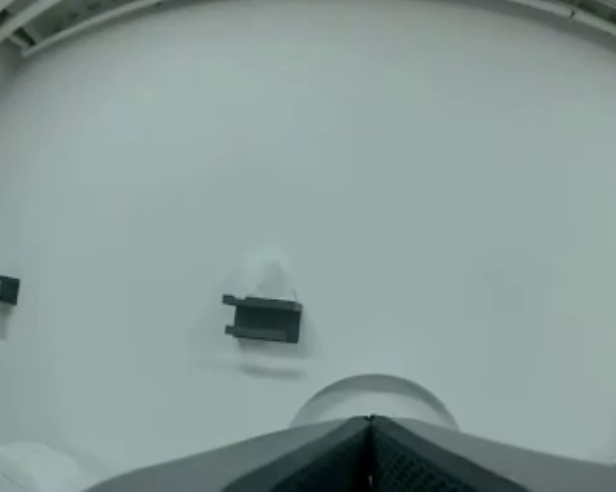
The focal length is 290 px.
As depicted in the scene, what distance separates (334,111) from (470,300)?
0.683 meters

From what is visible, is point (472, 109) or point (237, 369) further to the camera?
point (472, 109)

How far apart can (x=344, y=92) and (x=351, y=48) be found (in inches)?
9.27

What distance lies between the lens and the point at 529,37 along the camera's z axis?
35.10 inches

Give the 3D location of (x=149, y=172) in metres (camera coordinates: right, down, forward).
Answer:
(-0.519, -0.243, 0.916)

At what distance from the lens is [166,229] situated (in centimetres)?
83.6

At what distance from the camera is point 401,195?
2.443 ft

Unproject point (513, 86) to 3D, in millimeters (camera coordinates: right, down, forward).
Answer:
(703, -604, 812)

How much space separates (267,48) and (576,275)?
1300 millimetres

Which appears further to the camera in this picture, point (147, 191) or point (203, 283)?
point (147, 191)

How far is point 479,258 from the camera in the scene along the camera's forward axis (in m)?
0.656

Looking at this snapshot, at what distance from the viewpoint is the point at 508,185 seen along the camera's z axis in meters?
0.704

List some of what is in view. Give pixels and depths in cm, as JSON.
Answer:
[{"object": "raised lid", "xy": [370, 397], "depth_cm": 46.0}]

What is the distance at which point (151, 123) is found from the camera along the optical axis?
3.249 feet

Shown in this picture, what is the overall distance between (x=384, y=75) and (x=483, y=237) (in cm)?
63.5

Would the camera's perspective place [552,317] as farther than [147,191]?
No

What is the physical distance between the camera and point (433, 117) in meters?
0.810

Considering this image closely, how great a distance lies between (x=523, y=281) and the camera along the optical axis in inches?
24.25
